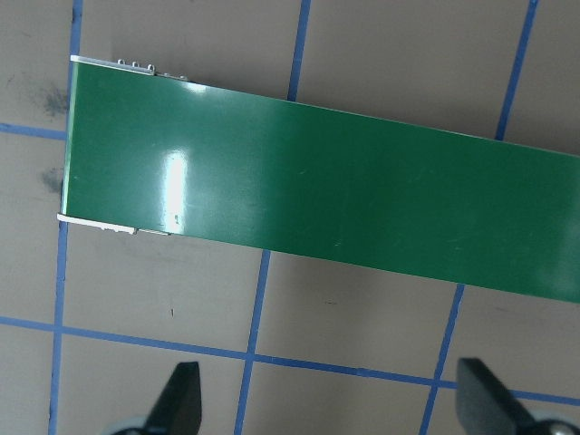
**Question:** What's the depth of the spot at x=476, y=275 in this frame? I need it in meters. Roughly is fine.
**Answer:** About 0.44 meters from the camera.

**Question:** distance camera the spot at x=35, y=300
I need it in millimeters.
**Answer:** About 510 millimeters.

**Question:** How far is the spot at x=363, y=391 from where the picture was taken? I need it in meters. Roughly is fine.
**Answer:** It's roughly 0.54 meters from the lens.

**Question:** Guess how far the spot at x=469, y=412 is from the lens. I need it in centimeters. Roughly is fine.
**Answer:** The spot at x=469, y=412 sits about 13 centimeters away.

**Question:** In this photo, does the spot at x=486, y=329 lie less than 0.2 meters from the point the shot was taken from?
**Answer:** no

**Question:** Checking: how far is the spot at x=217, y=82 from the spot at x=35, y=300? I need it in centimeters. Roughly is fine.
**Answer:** Close to 34 centimeters.

